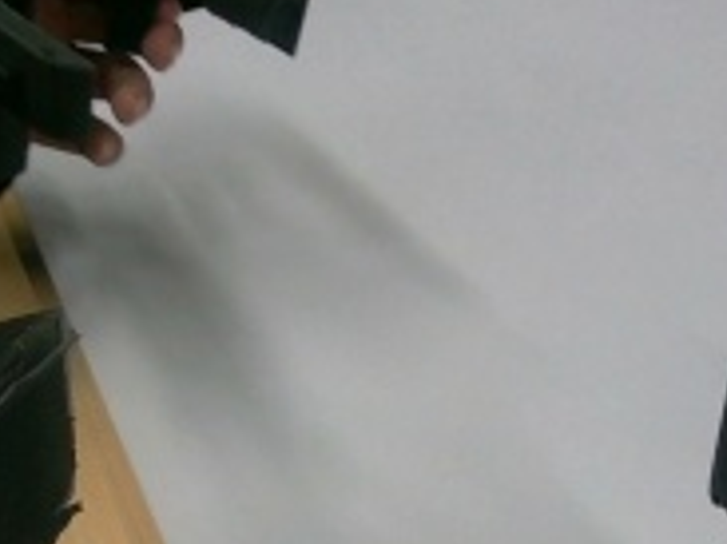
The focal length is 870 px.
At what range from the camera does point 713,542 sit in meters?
0.264

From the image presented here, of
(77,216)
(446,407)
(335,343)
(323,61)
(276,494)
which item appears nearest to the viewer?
(276,494)

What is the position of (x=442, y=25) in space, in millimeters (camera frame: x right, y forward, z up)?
(49, 562, 155)

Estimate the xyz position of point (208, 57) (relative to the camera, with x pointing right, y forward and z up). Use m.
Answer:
(-0.099, 0.551, 0.135)

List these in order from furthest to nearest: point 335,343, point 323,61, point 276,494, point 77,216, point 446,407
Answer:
point 323,61 → point 77,216 → point 335,343 → point 446,407 → point 276,494

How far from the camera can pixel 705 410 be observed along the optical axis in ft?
1.001

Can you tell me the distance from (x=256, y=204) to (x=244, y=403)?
0.425 ft

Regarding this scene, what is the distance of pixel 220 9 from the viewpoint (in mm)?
311

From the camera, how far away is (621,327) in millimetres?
341

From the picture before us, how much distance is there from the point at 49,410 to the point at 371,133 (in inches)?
15.41

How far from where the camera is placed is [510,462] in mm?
292

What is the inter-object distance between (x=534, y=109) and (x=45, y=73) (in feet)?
1.024

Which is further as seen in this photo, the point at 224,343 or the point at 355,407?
the point at 224,343

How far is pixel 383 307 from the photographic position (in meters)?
0.357

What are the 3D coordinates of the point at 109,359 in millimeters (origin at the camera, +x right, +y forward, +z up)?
(-103, 342, -36)

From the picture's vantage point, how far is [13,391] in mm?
77

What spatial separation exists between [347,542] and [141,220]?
0.690 feet

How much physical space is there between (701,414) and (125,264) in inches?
9.77

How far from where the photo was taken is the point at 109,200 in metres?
0.433

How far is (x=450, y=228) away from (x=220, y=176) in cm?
12.5

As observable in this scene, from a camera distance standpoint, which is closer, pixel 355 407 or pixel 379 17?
pixel 355 407

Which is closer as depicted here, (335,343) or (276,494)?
(276,494)

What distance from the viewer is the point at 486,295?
0.359 meters
